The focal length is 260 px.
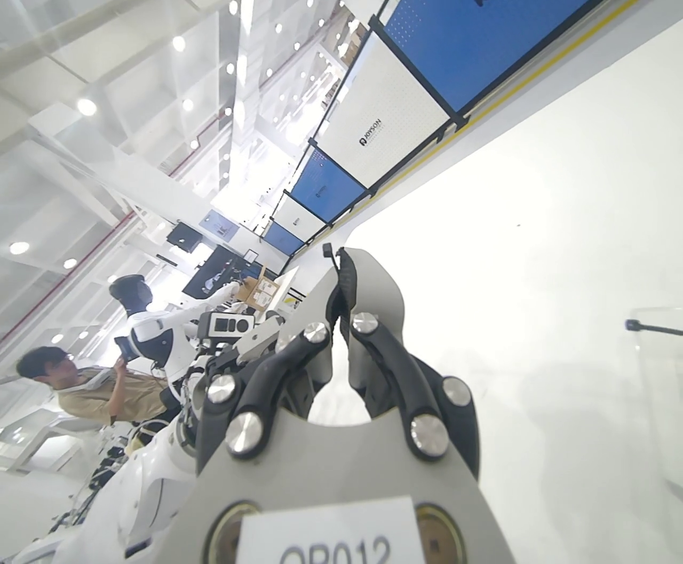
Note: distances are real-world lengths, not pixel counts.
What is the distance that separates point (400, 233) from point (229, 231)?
5.686 meters

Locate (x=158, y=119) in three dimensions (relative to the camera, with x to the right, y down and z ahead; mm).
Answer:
(-3713, -2958, 4686)

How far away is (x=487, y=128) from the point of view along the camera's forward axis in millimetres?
1720

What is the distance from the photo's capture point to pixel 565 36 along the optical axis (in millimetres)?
1521

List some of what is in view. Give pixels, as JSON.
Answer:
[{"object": "tie", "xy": [325, 249]}]

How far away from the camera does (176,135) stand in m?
5.143

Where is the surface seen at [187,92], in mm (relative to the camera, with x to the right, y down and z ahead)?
(-3178, -3514, 4732)

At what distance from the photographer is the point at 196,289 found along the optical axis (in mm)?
4375

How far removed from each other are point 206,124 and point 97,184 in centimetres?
252.7

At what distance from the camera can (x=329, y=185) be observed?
3.485 meters

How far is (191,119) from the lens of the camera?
17.070 ft

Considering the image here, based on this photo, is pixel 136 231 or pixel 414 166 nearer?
pixel 414 166

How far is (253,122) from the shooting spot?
5.809 meters

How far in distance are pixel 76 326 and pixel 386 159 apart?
7.127m

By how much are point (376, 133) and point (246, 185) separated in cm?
445.0

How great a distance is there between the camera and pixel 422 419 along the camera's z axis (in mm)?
61

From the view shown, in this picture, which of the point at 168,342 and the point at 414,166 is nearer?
the point at 168,342

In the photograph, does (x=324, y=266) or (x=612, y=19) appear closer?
(x=612, y=19)
